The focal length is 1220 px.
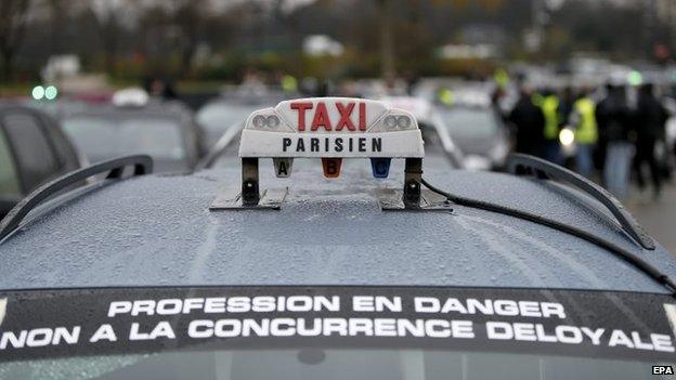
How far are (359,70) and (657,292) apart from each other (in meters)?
65.1

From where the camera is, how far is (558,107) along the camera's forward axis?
18844mm

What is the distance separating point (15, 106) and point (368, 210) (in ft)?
20.4

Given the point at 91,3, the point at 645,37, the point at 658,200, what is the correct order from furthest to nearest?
the point at 645,37 > the point at 91,3 > the point at 658,200

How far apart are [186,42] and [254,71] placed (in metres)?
33.9

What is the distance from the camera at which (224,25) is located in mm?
64125

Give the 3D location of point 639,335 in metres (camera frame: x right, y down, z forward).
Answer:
(0.56, 0.27, 2.25)

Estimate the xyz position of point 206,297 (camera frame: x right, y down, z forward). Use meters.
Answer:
(-0.24, 0.20, 2.25)

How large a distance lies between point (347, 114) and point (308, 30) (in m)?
60.2

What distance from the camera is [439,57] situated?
7531 centimetres

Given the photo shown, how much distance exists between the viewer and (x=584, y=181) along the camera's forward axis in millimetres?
3045

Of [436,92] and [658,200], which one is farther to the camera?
[436,92]

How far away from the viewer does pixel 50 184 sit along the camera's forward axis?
3.07 meters

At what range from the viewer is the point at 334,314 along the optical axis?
7.22 ft

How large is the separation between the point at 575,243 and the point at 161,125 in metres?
10.6

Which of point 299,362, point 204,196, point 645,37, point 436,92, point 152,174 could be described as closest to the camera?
point 299,362

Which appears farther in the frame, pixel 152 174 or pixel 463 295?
pixel 152 174

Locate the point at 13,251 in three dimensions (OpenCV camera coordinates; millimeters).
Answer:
(-700, 133, 2633)

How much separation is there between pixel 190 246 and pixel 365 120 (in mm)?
530

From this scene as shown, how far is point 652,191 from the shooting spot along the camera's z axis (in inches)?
687

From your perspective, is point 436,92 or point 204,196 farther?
point 436,92

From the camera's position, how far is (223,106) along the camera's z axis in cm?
1762

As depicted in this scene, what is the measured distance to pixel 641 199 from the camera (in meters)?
17.1
